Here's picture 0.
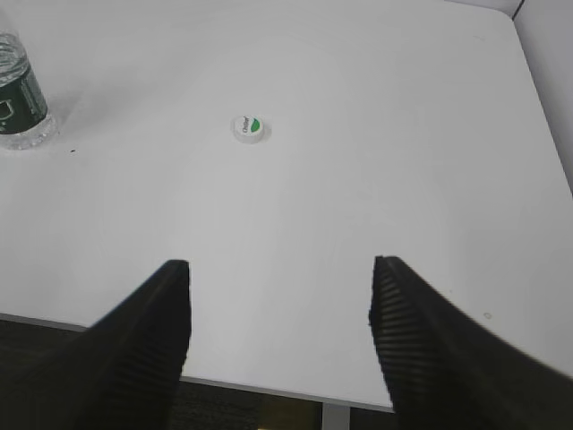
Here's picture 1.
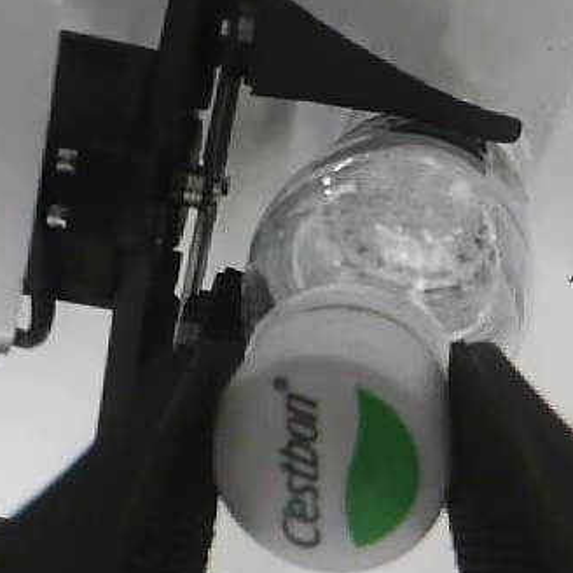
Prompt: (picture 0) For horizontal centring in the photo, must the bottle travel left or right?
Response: right

